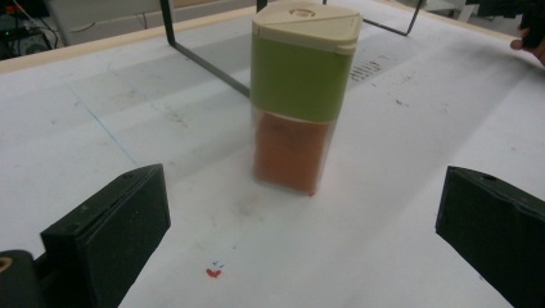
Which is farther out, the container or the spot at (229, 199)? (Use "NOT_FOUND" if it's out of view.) The spot at (229, 199).
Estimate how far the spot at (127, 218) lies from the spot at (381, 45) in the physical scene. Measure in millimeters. 495 mm.
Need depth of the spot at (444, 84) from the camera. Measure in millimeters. 383 mm.
